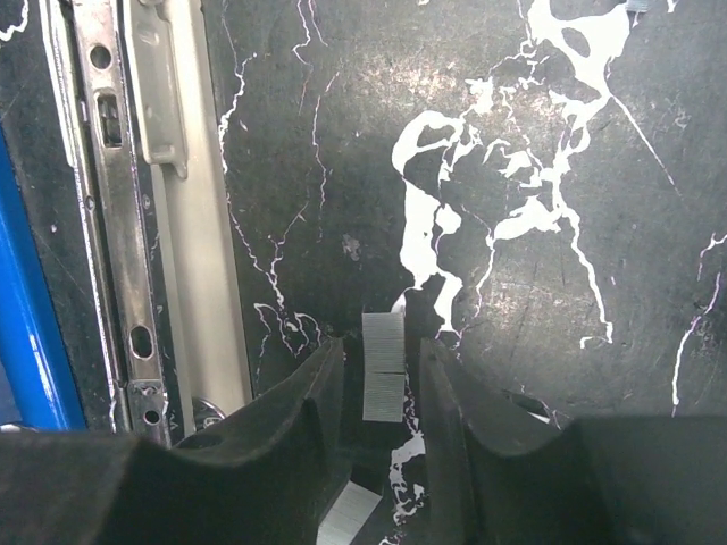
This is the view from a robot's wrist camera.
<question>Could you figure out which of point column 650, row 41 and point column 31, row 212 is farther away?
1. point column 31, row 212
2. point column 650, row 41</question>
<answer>1</answer>
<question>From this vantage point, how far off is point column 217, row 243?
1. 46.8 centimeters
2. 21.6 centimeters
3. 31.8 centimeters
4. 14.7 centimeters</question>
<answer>4</answer>
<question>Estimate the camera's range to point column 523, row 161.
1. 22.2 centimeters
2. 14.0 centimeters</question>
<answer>2</answer>
